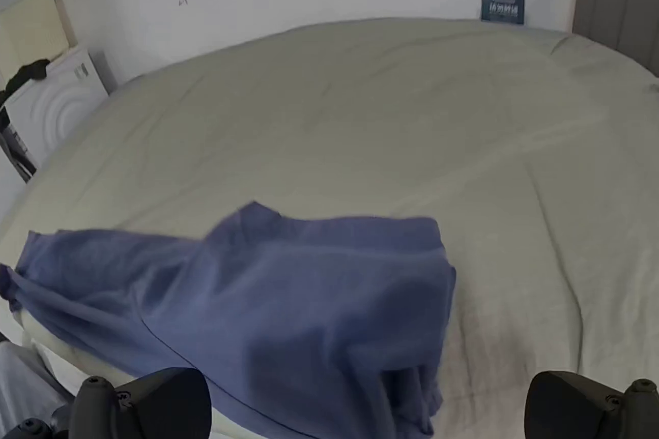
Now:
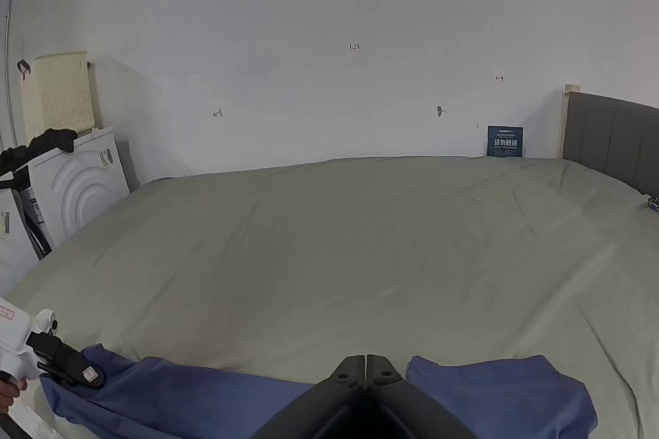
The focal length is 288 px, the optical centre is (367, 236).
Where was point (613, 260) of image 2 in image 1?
[599, 129]
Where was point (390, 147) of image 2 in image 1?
[367, 10]
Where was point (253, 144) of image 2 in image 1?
[222, 24]
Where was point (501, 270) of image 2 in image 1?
[429, 115]
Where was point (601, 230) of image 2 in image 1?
[591, 95]
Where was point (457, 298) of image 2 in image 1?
[354, 141]
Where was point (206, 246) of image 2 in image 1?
[145, 124]
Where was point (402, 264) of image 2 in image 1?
[309, 110]
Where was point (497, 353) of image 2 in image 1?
[375, 208]
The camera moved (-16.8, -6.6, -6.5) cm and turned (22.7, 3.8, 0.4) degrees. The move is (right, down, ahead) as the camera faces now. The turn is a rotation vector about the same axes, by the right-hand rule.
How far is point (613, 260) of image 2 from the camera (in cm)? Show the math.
Match in image 1: (599, 129)
Lens distortion: too large to triangulate
Estimated depth ≈ 41.9 cm
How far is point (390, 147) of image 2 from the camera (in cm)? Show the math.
Match in image 1: (367, 10)
Lens distortion: too large to triangulate
Estimated depth ≈ 119.5 cm
